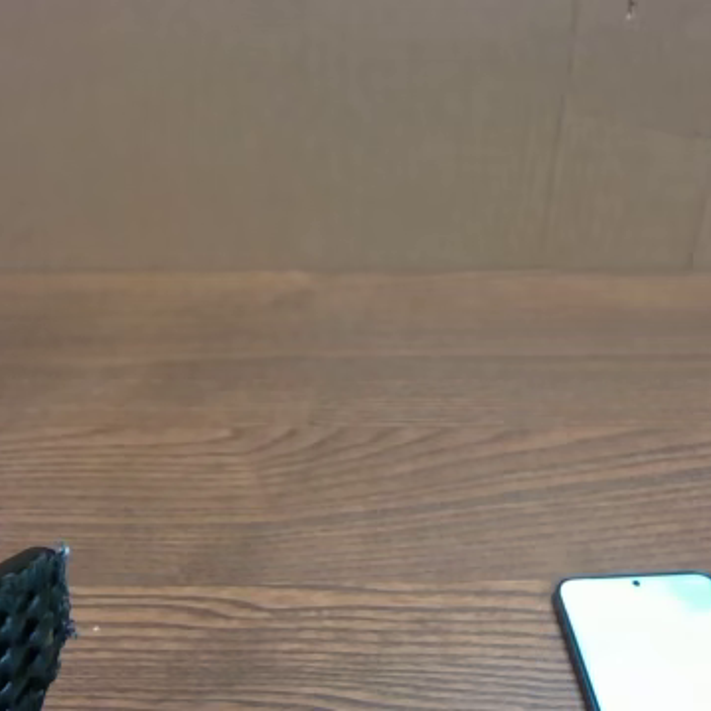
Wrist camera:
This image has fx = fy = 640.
(1) What lateral offset do the fingertips have to make up to be aligned with the phone near (646, 644)? In m, please.
Solution: 0.115 metres to the right, more or less.
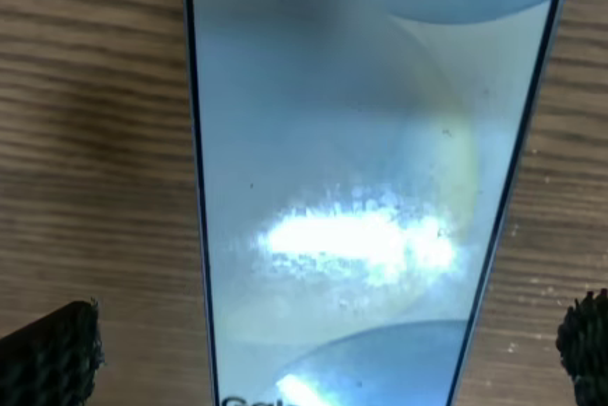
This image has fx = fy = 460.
(2) What lateral offset do the fingertips have to make up to be aligned with the phone near (371, 18)? In m, please.
Solution: 0.012 metres to the right, more or less.
